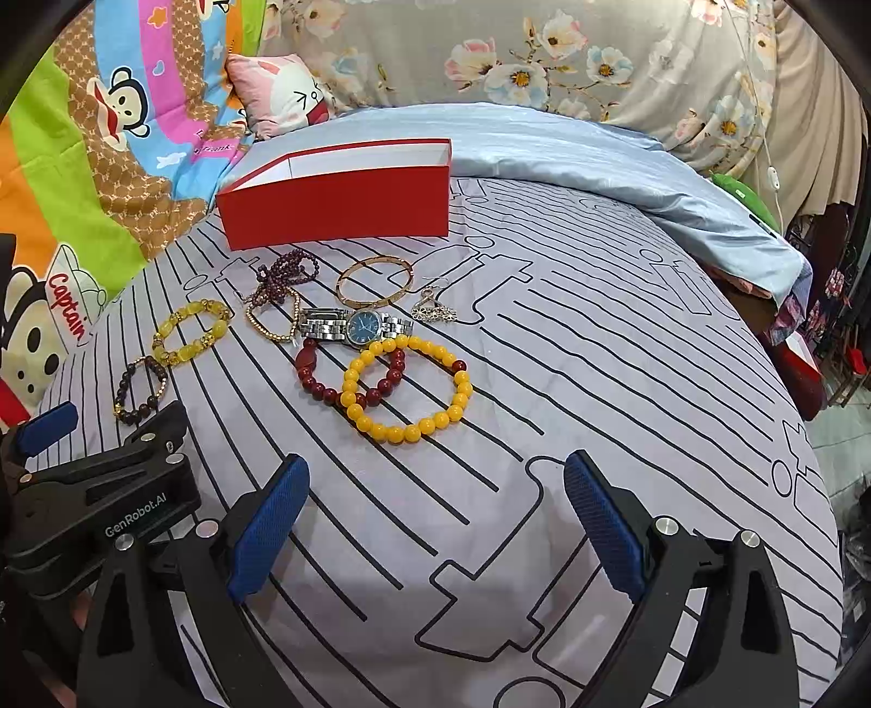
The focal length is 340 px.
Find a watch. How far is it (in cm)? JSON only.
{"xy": [358, 328], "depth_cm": 18.9}
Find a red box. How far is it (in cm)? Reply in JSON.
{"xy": [379, 188], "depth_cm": 25.0}
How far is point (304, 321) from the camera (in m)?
0.188
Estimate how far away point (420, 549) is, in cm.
11.5
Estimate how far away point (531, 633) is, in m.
0.089
